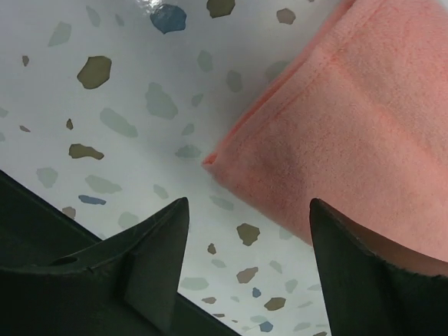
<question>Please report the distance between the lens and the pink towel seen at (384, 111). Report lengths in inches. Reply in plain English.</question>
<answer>About 5.7 inches from the camera.</answer>
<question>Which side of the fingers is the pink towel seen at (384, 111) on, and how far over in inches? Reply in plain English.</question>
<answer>Best guess: 2.6 inches right.</answer>
